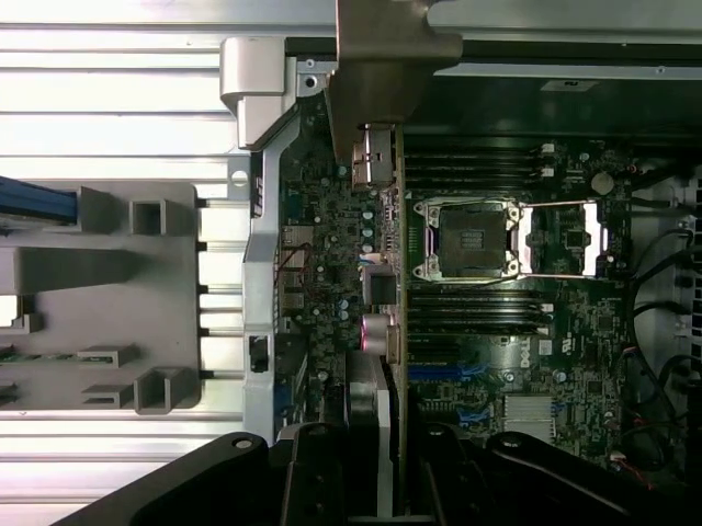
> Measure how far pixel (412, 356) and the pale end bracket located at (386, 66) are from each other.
31.2 centimetres
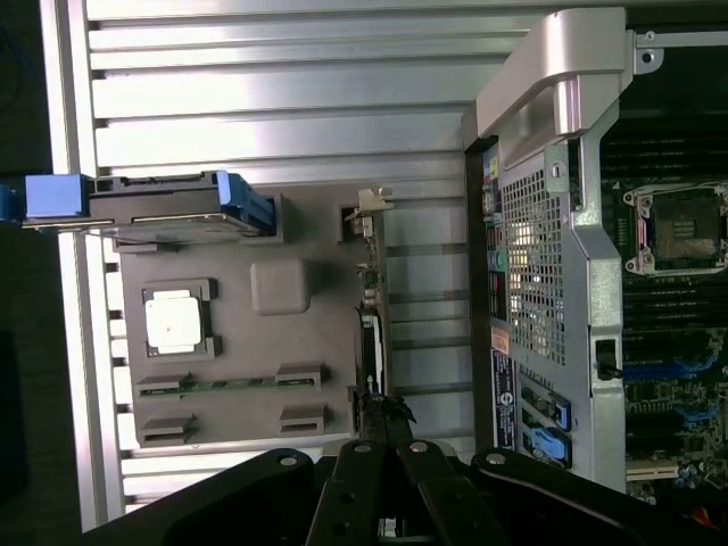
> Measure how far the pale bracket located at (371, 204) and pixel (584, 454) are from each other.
17.2 centimetres
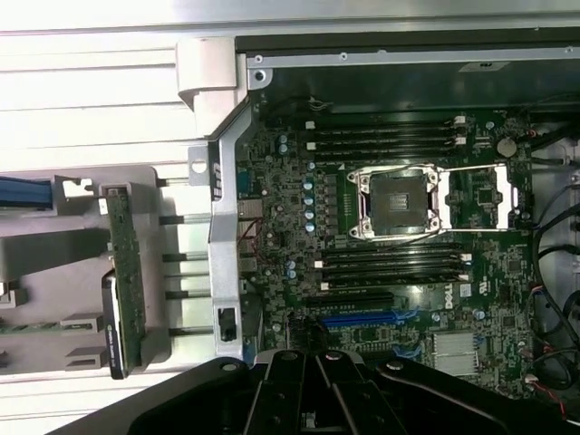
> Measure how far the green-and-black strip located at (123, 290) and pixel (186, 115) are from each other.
18.6 centimetres
